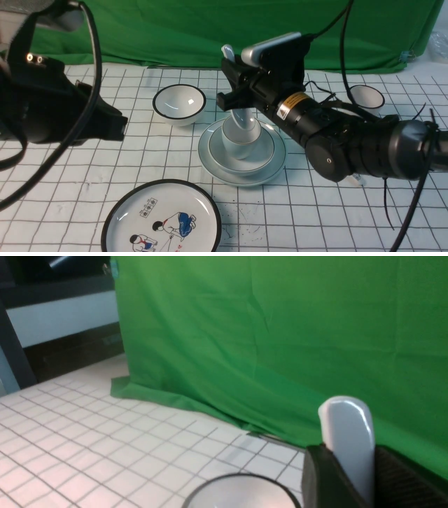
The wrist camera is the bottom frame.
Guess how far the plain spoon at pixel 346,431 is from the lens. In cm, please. 11 cm
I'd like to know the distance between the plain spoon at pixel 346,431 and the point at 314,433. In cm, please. 36 cm
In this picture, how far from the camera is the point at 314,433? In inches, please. 18 in
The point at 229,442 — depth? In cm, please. 49 cm
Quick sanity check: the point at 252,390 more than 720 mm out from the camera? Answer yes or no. No
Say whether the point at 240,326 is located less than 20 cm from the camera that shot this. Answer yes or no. No
